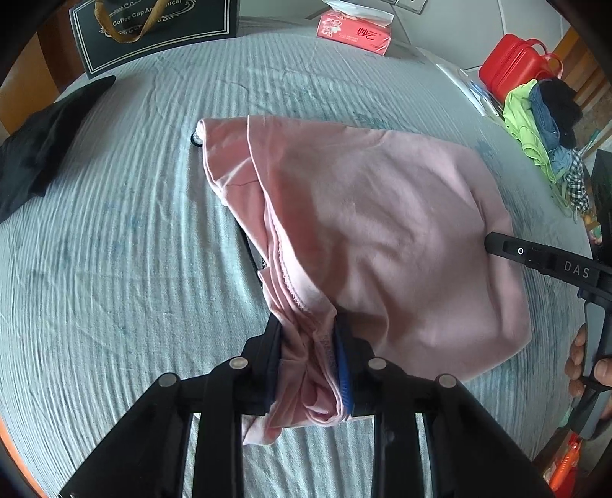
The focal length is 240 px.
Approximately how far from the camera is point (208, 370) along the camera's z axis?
0.112 meters

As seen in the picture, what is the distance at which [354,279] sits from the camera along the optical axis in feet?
0.375

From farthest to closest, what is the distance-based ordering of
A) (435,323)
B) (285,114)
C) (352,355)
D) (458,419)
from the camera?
(285,114), (435,323), (352,355), (458,419)

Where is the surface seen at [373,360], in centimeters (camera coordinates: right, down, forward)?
(2.4, 3.5, 7.3)

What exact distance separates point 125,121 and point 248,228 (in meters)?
0.197

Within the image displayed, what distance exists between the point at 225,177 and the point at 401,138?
15.3cm

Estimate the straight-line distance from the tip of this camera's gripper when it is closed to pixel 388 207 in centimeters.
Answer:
8.4

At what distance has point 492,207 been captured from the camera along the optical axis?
16.0cm

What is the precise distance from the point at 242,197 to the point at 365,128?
13.0 cm

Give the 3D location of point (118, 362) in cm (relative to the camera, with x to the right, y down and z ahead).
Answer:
(-11.5, 6.4, 10.0)

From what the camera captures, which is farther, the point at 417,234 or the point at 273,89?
the point at 273,89

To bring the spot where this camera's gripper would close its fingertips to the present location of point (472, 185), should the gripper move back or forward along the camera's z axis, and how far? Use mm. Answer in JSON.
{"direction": "forward", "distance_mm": 31}

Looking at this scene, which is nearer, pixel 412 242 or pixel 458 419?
pixel 458 419

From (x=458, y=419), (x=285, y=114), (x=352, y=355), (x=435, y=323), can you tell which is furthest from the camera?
(x=285, y=114)

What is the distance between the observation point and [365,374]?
0.229 feet

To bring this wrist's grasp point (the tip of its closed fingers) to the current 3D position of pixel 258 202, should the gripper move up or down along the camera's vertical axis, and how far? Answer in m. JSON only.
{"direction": "up", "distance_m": 0.063}

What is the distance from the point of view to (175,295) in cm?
12.0

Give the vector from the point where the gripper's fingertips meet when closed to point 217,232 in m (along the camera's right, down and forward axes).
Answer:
(-0.052, -0.051, 0.005)

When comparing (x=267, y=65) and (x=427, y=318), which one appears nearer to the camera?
(x=427, y=318)

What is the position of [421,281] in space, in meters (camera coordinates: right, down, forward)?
(0.068, 0.013, 0.123)

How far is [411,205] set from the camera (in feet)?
0.452

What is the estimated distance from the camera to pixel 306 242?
4.52 inches

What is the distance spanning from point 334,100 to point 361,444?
0.930ft

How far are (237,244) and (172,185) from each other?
68 mm

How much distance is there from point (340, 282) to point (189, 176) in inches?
4.89

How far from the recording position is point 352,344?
0.270 ft

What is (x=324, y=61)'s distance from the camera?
0.735 ft
